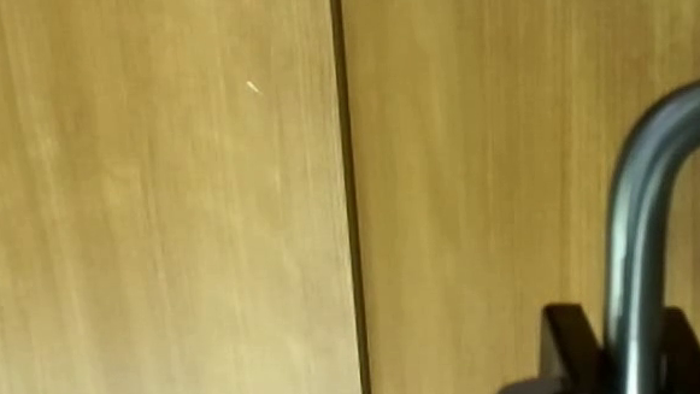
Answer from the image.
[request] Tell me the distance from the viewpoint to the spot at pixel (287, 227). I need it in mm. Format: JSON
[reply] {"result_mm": 499}
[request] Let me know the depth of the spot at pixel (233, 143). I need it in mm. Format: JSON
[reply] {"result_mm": 504}
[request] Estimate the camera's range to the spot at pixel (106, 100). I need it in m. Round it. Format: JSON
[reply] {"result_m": 0.54}
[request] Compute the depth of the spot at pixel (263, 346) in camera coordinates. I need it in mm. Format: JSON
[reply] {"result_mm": 526}
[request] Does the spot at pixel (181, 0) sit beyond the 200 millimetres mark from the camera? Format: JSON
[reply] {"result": true}
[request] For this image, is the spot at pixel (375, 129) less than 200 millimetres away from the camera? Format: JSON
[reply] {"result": false}
